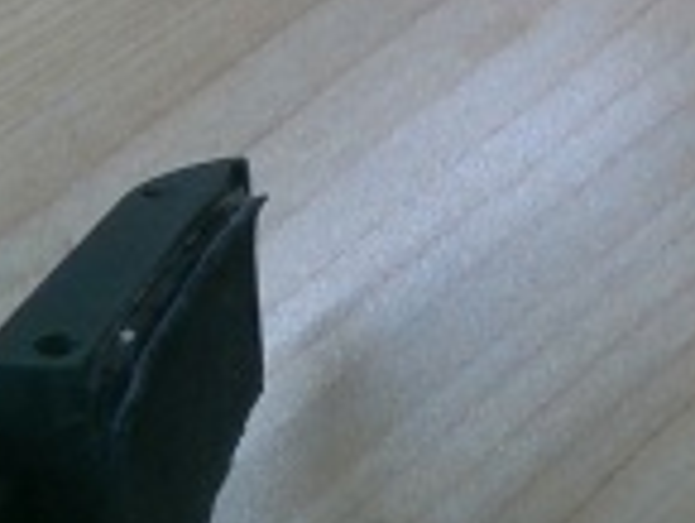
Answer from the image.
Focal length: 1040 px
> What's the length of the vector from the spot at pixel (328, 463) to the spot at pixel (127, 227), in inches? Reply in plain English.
The 3D distance between the spot at pixel (328, 463) and the spot at pixel (127, 227) comes to 2.2 inches.
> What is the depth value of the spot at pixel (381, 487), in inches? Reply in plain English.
The range from the camera to the spot at pixel (381, 487) is 5.2 inches.
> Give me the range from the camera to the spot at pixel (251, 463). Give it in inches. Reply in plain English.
The z-distance from the camera to the spot at pixel (251, 463) is 5.3 inches.
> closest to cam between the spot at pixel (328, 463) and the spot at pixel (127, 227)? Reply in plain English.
When the spot at pixel (328, 463) and the spot at pixel (127, 227) are compared by distance to the camera, the closer is the spot at pixel (127, 227).
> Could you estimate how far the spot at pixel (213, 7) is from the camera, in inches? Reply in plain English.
The camera sees the spot at pixel (213, 7) at a depth of 5.9 inches.
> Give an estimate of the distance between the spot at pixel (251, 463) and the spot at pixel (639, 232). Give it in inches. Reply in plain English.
distance from the spot at pixel (251, 463) to the spot at pixel (639, 232) is roughly 2.3 inches
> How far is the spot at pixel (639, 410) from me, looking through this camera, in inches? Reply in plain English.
The picture puts the spot at pixel (639, 410) at a depth of 5.2 inches.
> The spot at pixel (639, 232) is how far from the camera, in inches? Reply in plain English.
From where the picture was taken, the spot at pixel (639, 232) is about 5.4 inches away.
